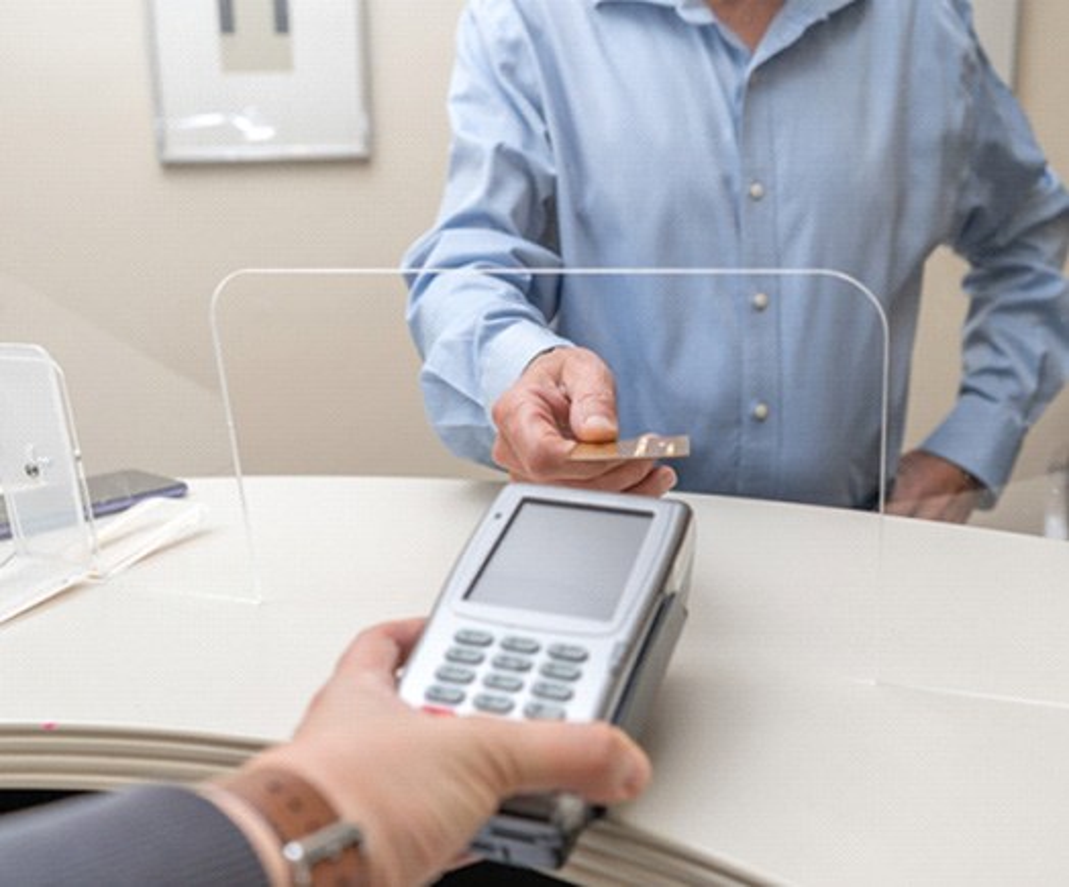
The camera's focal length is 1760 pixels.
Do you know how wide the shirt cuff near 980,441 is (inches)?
2.7 in.
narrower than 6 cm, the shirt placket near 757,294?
Yes.
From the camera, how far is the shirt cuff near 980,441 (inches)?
52.7 in.
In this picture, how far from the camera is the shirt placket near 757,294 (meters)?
1.206 m.
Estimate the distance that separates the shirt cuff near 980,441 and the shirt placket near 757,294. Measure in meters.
0.249 m.
